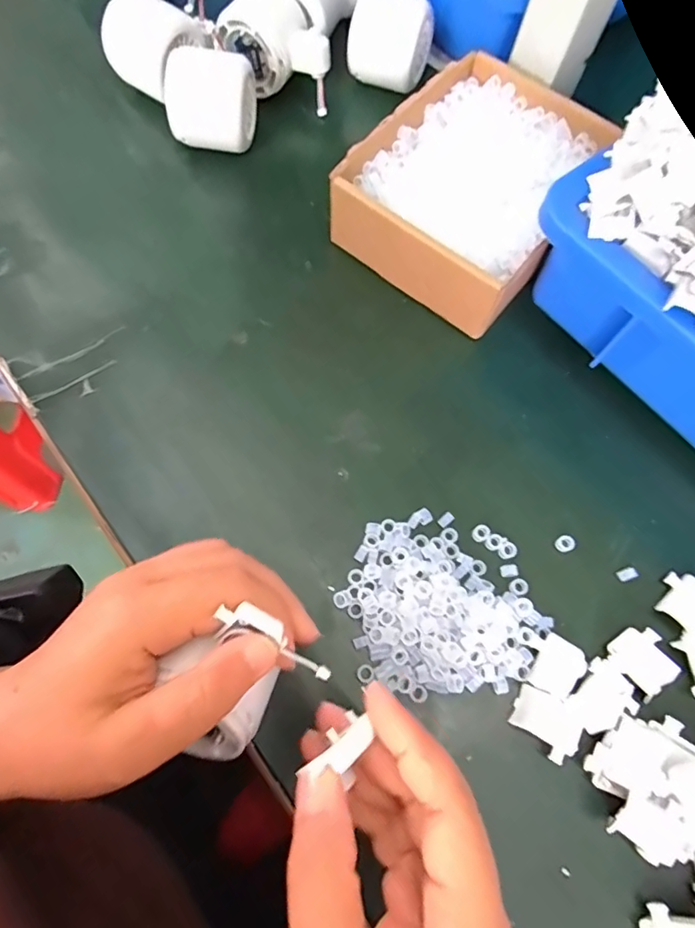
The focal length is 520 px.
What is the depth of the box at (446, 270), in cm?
36.4
